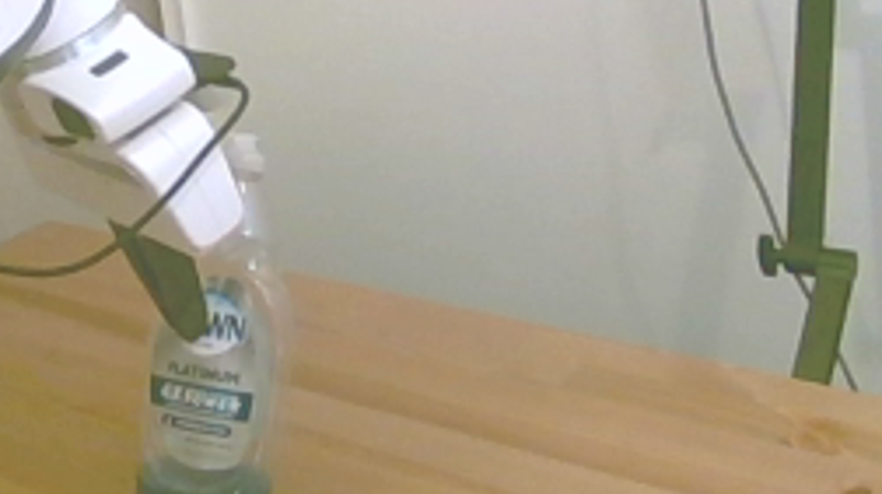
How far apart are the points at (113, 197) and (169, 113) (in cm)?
8.5
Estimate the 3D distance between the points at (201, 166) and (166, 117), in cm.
3.1
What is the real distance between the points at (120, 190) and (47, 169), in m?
0.101
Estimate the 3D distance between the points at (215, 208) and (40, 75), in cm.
11.6
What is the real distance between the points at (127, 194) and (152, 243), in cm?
5.1
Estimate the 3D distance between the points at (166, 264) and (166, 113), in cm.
12.7
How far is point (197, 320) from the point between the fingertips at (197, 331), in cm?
1.4
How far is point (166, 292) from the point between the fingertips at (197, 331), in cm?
4.4
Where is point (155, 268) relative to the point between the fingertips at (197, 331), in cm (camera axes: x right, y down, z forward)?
-2.3, -4.4, -3.8
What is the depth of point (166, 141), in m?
0.714
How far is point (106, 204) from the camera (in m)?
0.800
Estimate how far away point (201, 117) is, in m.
0.725
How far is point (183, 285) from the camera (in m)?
0.826
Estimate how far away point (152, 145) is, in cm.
71.2
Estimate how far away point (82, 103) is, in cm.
71.1
